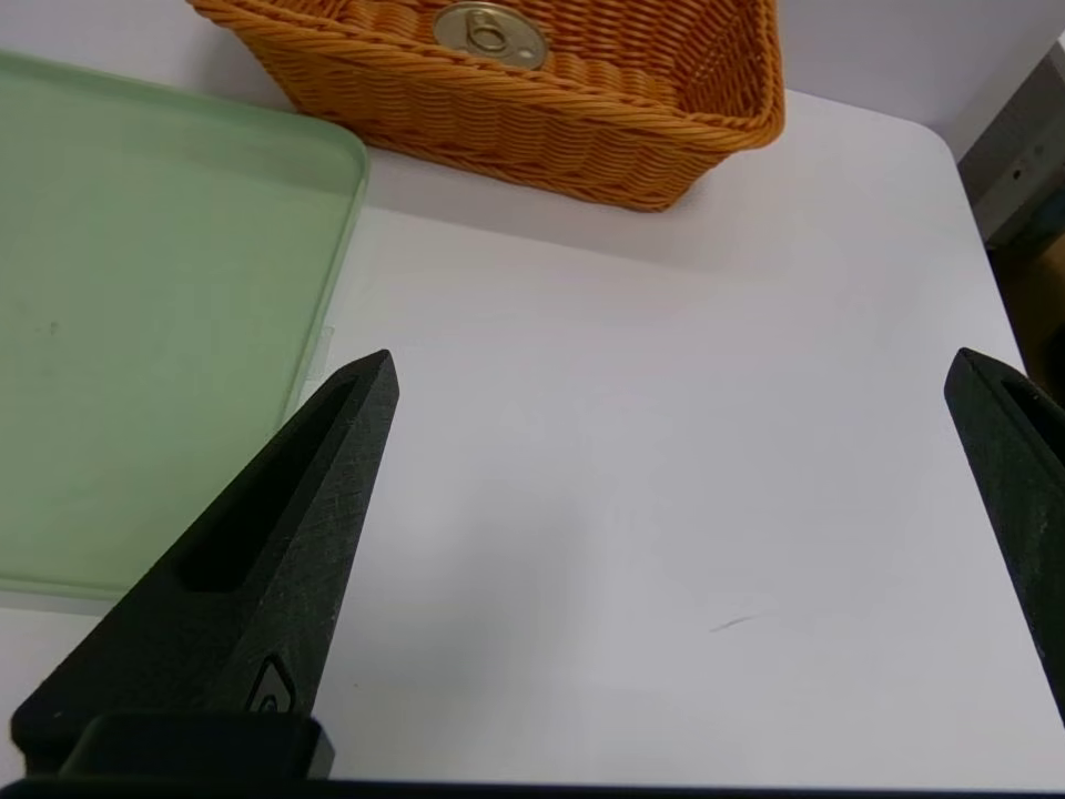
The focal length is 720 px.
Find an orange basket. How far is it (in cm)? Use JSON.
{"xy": [584, 107], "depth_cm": 33.3}
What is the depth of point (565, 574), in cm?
30.2
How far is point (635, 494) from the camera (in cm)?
32.9
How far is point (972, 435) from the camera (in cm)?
11.2
